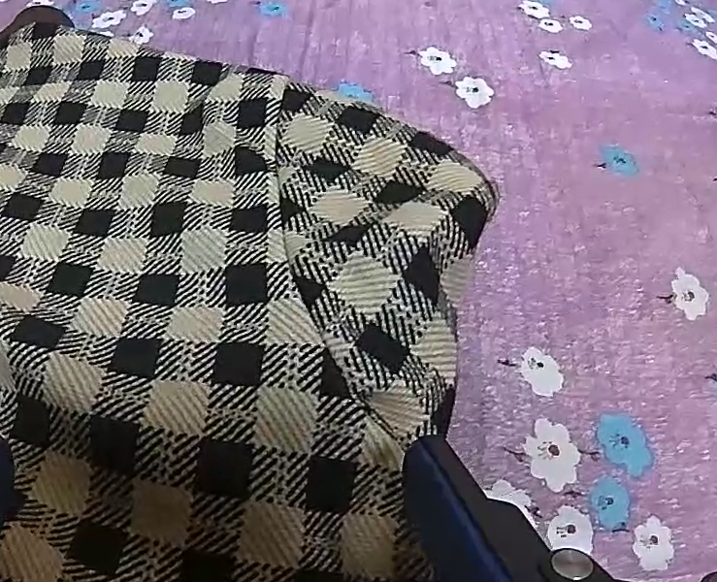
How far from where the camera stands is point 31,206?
18.0 centimetres

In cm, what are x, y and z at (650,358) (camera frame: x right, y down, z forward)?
(12.8, 2.8, 23.4)

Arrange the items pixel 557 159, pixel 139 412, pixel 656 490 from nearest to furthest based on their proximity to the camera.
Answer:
pixel 139 412 → pixel 656 490 → pixel 557 159

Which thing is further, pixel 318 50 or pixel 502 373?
pixel 318 50

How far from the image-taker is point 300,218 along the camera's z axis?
0.179 m

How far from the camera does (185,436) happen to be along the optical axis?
0.134m

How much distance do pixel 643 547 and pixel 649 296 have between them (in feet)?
0.374

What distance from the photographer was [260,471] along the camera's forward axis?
13.5cm

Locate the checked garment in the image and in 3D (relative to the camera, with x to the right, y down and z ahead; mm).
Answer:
[141, 309], at (-61, 6, 160)

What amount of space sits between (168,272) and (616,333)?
0.185m

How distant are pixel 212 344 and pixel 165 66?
140 millimetres

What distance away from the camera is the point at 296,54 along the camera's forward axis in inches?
13.54

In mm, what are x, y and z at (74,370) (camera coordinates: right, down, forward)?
(-70, 20, 135)

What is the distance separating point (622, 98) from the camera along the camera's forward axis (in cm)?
33.9

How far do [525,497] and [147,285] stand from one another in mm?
144

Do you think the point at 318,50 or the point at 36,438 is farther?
the point at 318,50

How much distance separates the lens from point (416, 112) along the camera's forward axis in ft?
1.043

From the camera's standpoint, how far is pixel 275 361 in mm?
148
